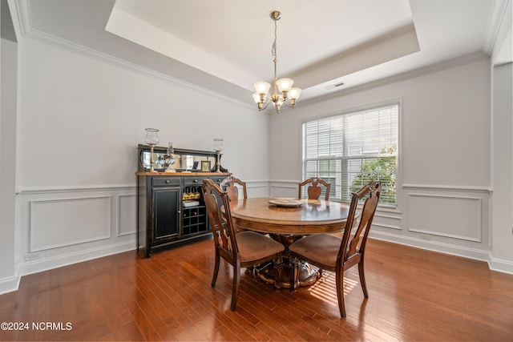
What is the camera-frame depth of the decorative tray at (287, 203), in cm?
239.1
